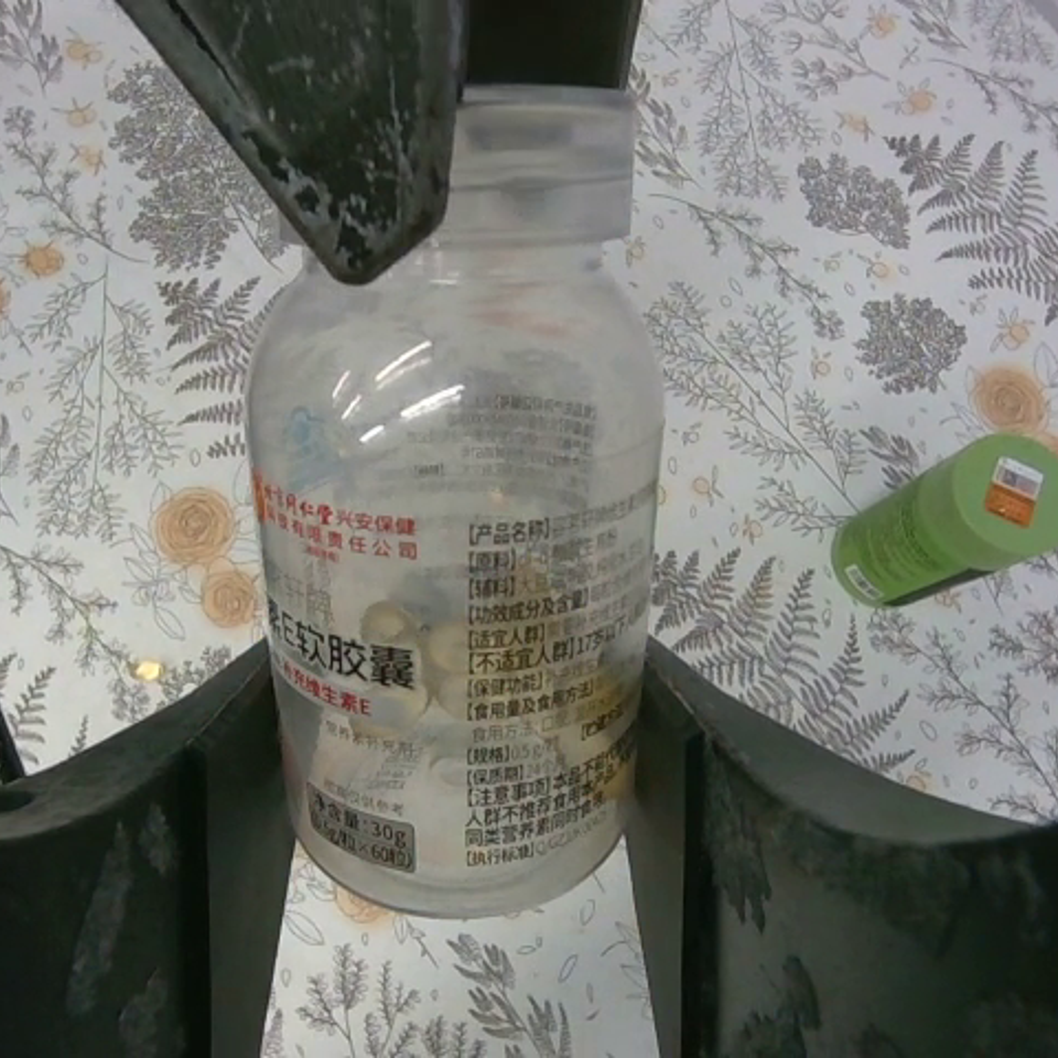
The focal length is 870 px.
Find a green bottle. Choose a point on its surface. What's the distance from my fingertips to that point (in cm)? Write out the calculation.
Where the fingertips would meet: pixel (454, 651), depth ≈ 14.9 cm
Green bottle: pixel (997, 505), depth ≈ 32.4 cm
Ahead = object depth - fingertip depth = 32.4 - 14.9 = 17.5 cm
Right of the fingertips ≈ 20.3 cm
Down from the fingertips ≈ -3.2 cm
Total distance = sqrt(ahead^2 + right^2 + down^2) = sqrt(17.5^2 + 20.3^2 + (-3.2)^2) = 27.0 cm
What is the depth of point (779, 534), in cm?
43.0
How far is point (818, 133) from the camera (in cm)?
49.8
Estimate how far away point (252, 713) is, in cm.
10.8
